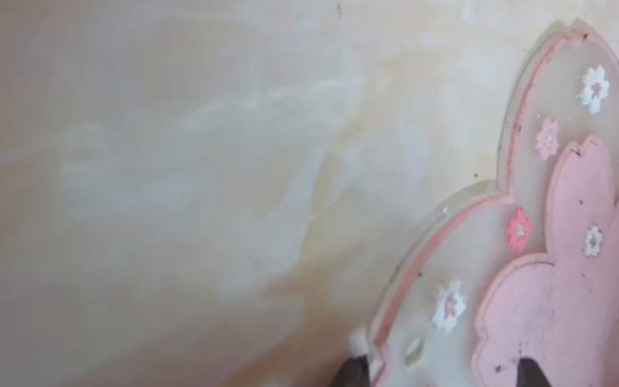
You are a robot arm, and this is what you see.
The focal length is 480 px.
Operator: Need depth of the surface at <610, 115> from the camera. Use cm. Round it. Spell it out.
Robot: thirteen centimetres
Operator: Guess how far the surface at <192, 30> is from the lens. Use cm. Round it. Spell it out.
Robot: eight centimetres
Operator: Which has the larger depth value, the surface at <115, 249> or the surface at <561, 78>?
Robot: the surface at <561, 78>
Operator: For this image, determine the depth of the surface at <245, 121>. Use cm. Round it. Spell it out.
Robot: eight centimetres
